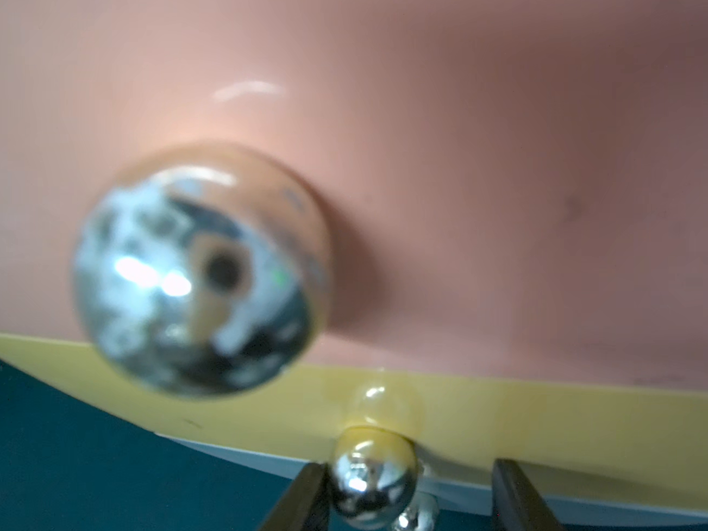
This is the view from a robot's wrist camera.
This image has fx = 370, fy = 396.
1. The surface at <507, 449> from the surface at <161, 456>, distance (inches)?
approximately 9.9 inches
2. Which is at a greater distance from the camera, the surface at <593, 474> or the surface at <248, 498>?
the surface at <248, 498>
3. Please verify whether the lens is less than 4 inches from the surface at <65, 152>.
yes
4. Does the gap between the lens and the surface at <161, 456> exceed 7.8 inches?
yes
